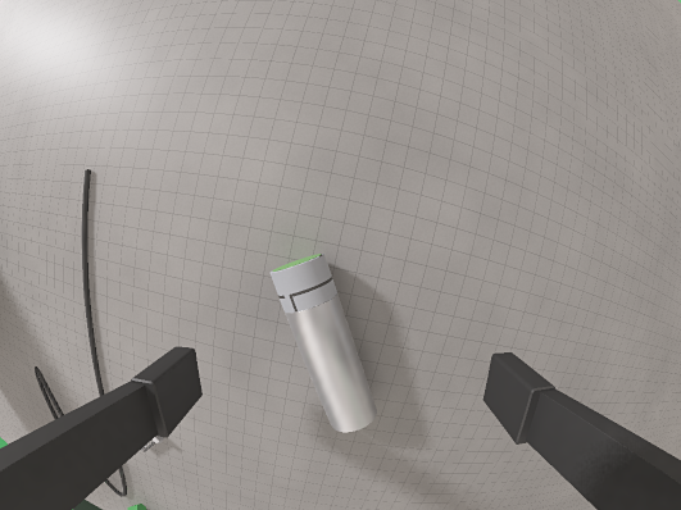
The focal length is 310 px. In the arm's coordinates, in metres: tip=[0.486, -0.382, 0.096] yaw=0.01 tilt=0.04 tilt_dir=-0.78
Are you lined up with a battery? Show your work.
Battery: at (325, 341)
Going straight down, the gripper lands at: (342, 370)
Error right in the picture ≈ -0.006 m
Error up in the picture ≈ 0.011 m
Picture right, in the arm's axes = (cos(yaw), sin(yaw)) = (cos(0.01), sin(0.01)) = (1.000, 0.010)
Picture up, in the arm's axes = (-sin(yaw), cos(yaw)) = (-0.010, 1.000)
Move = error right × picture right + error up × picture up = -0.006 × (1.000, 0.010) + 0.011 × (-0.010, 1.000) = (-0.006, 0.011) m
Goal = tip + move = (0.486, -0.382) + (-0.006, 0.011) = (0.480, -0.371) m
Length of the move = √((-0.006)² + 0.011²) = 0.013 m
Lined up (within 0.02 m)? 0.013 < 0.02, so yes
